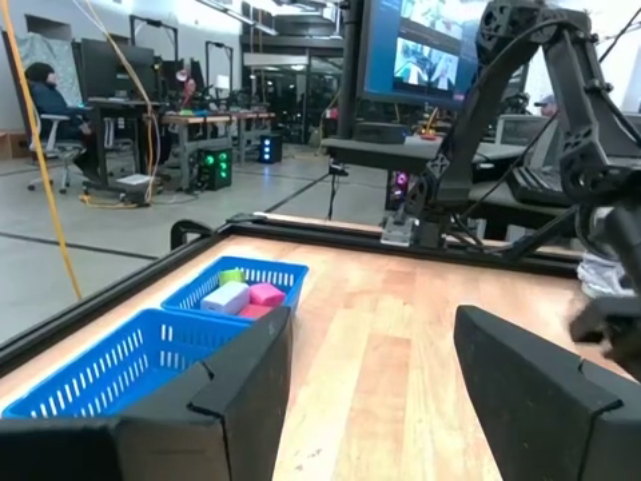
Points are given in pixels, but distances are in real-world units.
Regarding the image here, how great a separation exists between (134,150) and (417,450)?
4339 millimetres

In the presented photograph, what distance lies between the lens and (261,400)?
7.6 centimetres

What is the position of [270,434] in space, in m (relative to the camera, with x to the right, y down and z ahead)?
(-0.010, 0.038, 0.083)

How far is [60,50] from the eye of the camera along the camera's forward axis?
13.460 ft

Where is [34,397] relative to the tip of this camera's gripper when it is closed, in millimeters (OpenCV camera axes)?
(-204, 84, 180)

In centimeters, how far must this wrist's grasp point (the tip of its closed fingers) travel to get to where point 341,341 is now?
38.6

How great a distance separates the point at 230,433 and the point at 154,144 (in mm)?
4393

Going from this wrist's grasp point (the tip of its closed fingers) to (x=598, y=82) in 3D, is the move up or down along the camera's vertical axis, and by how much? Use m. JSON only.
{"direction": "up", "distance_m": 0.186}

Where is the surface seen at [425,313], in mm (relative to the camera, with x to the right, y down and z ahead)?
(137, 95, 561)

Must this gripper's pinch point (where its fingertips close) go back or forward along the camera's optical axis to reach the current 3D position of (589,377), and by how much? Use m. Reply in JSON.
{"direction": "back", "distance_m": 0.043}

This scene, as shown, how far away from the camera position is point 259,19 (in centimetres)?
498.9

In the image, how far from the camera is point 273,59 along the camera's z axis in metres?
5.05

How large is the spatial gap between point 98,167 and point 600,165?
4.24m

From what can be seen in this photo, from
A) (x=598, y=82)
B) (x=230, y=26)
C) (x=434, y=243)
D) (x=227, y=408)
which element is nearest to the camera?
(x=227, y=408)

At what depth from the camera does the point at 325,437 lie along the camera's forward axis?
0.34 meters

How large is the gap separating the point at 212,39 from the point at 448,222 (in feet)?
16.50

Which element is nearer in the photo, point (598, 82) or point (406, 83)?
point (598, 82)

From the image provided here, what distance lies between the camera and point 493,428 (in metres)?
0.09

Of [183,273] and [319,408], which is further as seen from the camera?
[183,273]

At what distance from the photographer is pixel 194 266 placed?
0.68 metres

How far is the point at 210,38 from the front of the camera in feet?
16.34

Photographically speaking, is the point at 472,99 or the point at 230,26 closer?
the point at 472,99

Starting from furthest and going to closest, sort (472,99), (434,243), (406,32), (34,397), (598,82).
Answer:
1. (406,32)
2. (434,243)
3. (472,99)
4. (598,82)
5. (34,397)

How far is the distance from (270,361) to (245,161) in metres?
5.51

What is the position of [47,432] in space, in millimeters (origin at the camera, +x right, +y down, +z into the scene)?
(-22, 16, 35)

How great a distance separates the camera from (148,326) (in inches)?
15.66

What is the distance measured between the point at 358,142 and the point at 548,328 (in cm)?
73.8
